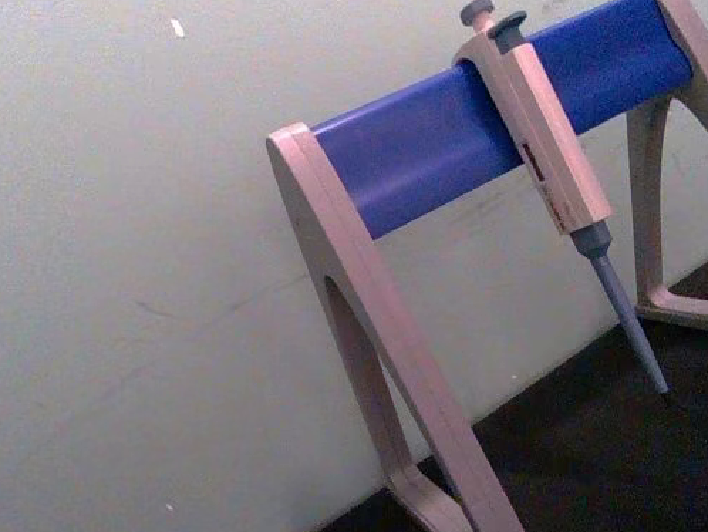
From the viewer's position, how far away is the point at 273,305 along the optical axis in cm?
38.2

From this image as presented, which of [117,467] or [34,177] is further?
[117,467]

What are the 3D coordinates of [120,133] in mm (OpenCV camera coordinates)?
(-138, -78, 326)

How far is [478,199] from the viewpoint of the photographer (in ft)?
1.356

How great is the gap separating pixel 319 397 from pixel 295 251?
110mm

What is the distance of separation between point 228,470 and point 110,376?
0.107 meters

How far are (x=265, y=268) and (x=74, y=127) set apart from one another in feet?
0.463

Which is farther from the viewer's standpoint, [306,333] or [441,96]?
[306,333]

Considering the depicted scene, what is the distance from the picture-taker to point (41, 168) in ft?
1.037

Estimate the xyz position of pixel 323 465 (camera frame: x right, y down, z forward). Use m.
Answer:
(-0.023, 0.149, 0.419)

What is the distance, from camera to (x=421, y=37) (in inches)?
14.77

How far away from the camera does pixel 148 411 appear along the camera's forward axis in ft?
1.208

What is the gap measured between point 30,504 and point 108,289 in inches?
5.86

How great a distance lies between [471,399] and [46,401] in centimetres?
29.8

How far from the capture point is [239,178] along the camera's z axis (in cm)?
35.6

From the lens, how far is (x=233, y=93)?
0.343 meters

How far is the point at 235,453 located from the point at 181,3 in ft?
0.964

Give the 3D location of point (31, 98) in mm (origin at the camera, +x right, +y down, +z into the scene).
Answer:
(-179, -93, 307)

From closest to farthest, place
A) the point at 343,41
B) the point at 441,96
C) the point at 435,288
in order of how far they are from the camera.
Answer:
1. the point at 441,96
2. the point at 343,41
3. the point at 435,288

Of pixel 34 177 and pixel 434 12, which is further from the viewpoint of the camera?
pixel 434 12

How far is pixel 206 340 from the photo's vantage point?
37.1 cm

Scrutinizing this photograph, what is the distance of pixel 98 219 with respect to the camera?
13.10 inches

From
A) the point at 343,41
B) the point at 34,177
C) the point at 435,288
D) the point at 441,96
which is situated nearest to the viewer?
the point at 441,96
